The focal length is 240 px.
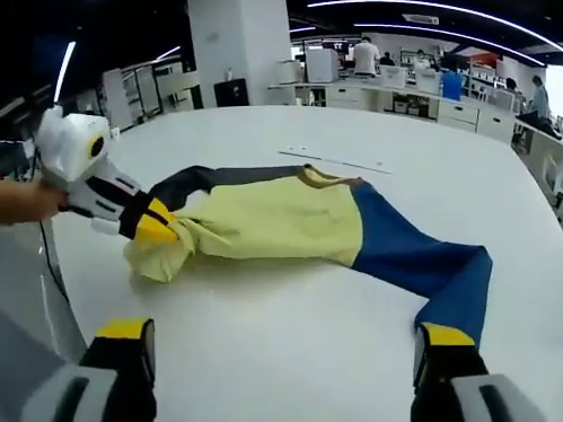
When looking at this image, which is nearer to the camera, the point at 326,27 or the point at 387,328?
the point at 387,328

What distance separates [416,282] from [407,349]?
83mm

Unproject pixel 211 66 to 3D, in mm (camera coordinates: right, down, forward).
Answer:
(-929, -1943, 2653)

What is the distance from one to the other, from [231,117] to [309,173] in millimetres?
779

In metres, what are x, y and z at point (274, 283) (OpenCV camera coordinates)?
(-0.008, 0.083, 0.264)

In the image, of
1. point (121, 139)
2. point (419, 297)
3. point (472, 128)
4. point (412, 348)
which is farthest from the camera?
point (472, 128)

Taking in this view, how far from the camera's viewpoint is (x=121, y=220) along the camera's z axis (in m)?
0.206

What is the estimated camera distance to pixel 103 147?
189 millimetres

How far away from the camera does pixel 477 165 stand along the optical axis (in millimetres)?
477

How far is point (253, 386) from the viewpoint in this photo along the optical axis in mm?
166

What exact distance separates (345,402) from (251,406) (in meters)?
0.079

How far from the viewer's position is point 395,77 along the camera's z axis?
70.93 inches

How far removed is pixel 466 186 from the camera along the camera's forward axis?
396mm

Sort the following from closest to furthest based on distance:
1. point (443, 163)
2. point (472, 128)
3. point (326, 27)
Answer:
point (443, 163)
point (472, 128)
point (326, 27)

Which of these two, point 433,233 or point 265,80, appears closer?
point 433,233

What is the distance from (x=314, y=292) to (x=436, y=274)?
0.147 metres

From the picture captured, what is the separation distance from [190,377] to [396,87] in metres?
2.448

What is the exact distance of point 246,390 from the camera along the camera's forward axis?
0.162 metres

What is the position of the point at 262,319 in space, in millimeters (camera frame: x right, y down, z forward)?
(-19, 112, 225)

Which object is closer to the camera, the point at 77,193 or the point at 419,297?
the point at 77,193

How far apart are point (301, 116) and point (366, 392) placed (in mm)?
957

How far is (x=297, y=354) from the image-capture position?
0.623 feet

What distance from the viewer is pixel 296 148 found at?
24.53 inches
